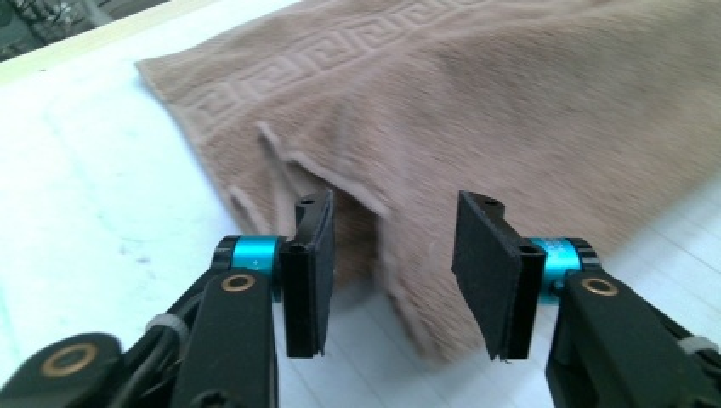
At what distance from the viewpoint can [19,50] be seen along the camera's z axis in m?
1.18

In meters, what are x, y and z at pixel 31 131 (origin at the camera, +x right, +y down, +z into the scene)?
(-0.217, -0.048, 0.241)

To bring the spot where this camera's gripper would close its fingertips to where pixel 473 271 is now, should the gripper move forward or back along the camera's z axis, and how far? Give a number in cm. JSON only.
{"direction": "back", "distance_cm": 1.9}

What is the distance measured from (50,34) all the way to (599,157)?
190.1cm

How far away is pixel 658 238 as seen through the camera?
18.3 cm

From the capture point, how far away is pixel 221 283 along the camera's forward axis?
0.230 ft

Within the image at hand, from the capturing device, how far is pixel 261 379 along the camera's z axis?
50 millimetres

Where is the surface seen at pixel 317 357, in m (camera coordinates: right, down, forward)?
(-0.018, 0.065, 0.156)

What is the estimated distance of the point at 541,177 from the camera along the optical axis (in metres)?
0.20

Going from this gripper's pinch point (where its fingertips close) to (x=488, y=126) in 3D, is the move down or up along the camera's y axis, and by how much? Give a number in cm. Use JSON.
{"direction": "up", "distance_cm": 5.1}

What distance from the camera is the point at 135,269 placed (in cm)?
18.1

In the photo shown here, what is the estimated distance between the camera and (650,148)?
21.3 cm

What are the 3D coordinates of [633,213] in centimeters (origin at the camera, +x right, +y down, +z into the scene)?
(14.2, 0.5, 19.1)

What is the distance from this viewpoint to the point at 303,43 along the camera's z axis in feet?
0.94

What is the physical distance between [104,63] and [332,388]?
294 millimetres

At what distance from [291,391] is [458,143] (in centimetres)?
14.6

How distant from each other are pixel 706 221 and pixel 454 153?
0.13m

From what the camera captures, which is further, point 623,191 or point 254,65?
point 254,65

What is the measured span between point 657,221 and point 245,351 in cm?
21.7

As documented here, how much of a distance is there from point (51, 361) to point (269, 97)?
219 millimetres

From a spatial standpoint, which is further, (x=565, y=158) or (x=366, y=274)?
(x=565, y=158)

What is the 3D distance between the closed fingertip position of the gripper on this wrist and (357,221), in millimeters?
72

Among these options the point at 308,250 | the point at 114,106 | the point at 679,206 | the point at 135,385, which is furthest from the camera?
the point at 114,106

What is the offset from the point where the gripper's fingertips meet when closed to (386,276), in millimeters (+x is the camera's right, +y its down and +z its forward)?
(2, 25, 52)

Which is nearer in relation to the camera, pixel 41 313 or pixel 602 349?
pixel 602 349

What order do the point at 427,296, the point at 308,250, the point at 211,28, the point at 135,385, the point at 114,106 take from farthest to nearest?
the point at 211,28
the point at 114,106
the point at 427,296
the point at 308,250
the point at 135,385

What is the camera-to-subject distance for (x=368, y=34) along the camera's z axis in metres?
0.29
